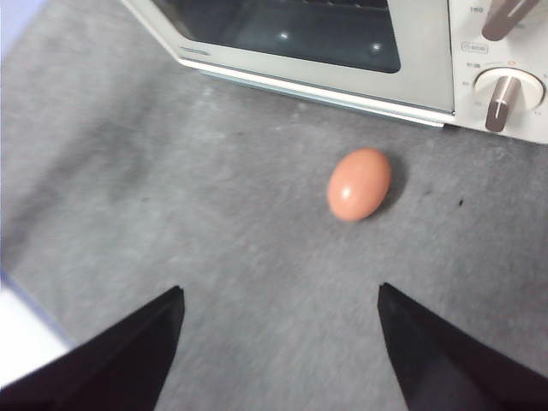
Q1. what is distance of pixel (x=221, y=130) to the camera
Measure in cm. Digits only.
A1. 40.7

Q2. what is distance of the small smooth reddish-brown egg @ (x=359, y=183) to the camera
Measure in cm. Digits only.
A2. 28.3

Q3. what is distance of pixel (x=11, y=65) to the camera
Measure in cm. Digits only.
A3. 65.1

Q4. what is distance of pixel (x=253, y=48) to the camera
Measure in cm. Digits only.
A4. 33.7

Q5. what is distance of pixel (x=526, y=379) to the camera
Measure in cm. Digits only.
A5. 7.0

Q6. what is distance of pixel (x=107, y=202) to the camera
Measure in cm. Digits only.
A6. 43.3

